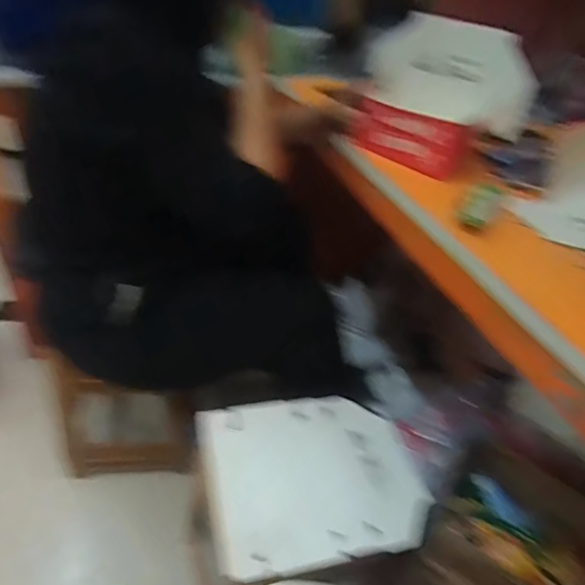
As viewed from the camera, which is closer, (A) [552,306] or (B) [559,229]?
(A) [552,306]

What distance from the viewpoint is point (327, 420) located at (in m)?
0.89

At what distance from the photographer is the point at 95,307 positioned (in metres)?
0.86

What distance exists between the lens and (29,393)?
58.66 inches

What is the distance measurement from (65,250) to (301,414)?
549 mm

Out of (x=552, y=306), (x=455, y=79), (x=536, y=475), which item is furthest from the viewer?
(x=536, y=475)

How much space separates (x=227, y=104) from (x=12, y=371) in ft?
3.96

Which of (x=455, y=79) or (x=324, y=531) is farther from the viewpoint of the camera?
(x=455, y=79)

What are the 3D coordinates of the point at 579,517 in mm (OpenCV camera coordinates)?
(552, 435, 880)

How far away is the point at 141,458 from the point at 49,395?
474 mm

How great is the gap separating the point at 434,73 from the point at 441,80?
0.061 ft

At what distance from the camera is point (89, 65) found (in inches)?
30.98

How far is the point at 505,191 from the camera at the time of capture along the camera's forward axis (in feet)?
2.80

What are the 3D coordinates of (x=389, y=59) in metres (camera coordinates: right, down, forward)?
(0.191, -0.462, 0.930)

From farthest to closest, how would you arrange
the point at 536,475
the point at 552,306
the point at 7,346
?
the point at 7,346 → the point at 536,475 → the point at 552,306

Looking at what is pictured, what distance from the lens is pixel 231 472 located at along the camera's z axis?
76.6 centimetres

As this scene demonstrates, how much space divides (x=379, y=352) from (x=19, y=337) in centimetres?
110.2

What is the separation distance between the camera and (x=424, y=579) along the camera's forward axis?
86.2 cm

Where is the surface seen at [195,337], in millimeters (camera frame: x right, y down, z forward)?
(-198, 93, 922)

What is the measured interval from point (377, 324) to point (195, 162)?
2.718 feet

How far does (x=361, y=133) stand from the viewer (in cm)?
88.7

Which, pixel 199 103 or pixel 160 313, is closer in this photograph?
pixel 199 103

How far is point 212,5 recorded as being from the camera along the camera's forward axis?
28.74 inches
